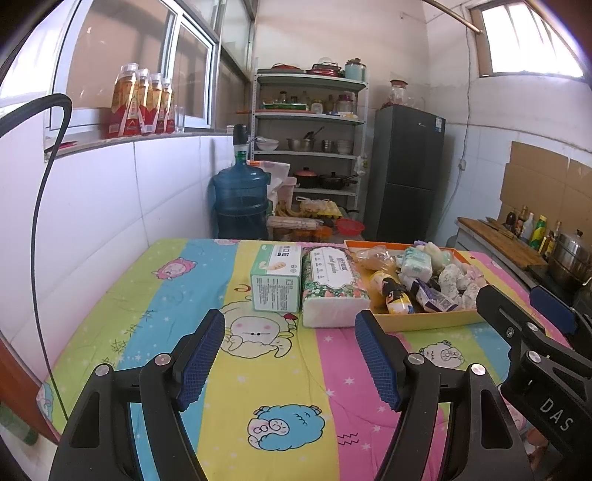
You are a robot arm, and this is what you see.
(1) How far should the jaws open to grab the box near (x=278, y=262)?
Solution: 6.4 cm
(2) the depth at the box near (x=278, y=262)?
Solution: 31.5 cm
